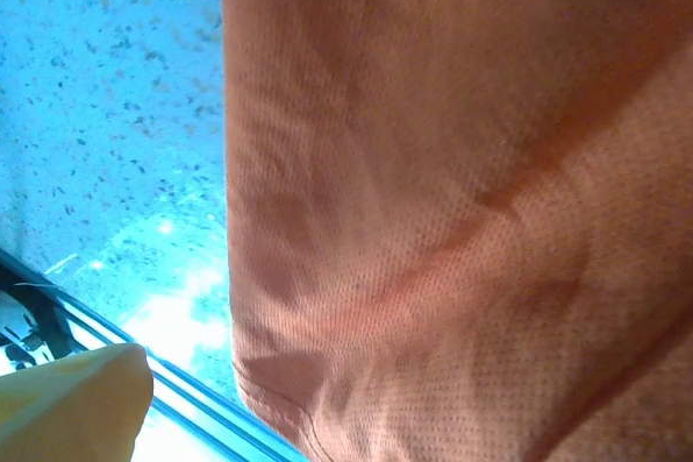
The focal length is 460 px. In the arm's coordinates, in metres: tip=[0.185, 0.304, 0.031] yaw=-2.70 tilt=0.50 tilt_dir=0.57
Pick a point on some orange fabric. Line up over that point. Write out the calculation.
Orange fabric: at (481, 107)
Spot straight below the gripper: (405, 319)
Offset right in the picture ≈ 0.011 m
Offset up in the picture ≈ 0.050 m
Picture right, in the arm's axes = (cos(yaw), sin(yaw)) = (cos(-2.70), sin(-2.70)) = (-0.904, -0.427)
Picture up, in the arm's axes = (-sin(yaw), cos(yaw)) = (0.427, -0.904)
Move = offset right × picture right + offset up × picture up = 0.011 × (-0.904, -0.427) + 0.050 × (0.427, -0.904) = (0.011, -0.050) m
Target = tip + move = (0.185, 0.304) + (0.011, -0.050) = (0.196, 0.254) m
Distance to move = √(0.011² + (-0.050)²) = 0.051 m
Lined up to begin with (within 0.02 m)? 0.051 ≥ 0.02, so no
